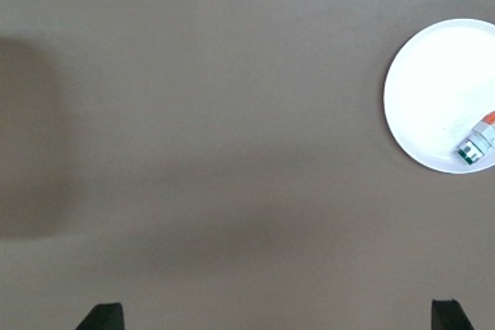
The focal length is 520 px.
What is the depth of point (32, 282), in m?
0.670
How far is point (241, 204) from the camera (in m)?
0.654
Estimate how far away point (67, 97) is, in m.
0.641
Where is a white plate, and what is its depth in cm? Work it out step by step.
Location: (463, 69)
Edge pixels: (460, 19), (460, 173)
Size in pixels = 173 − 19 = 154 px
Physical size ≈ 18.4 cm
Distance = focal length × physical size ÷ size in pixels = 520 × 18.4 ÷ 154 = 62.1 cm
